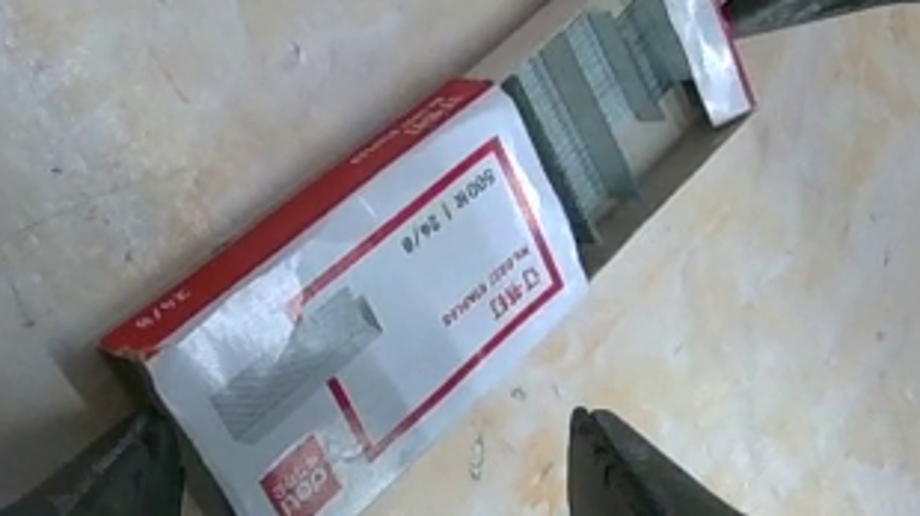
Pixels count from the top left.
Prompt: The box at <322, 351>: how wide? Tell me briefly.
Response: The breadth of the box at <322, 351> is about 39 mm.

Prompt: What's the depth of the box at <322, 351> in this frame? Tell me briefly.
Response: From the viewpoint of this photo, the box at <322, 351> is 153 mm away.

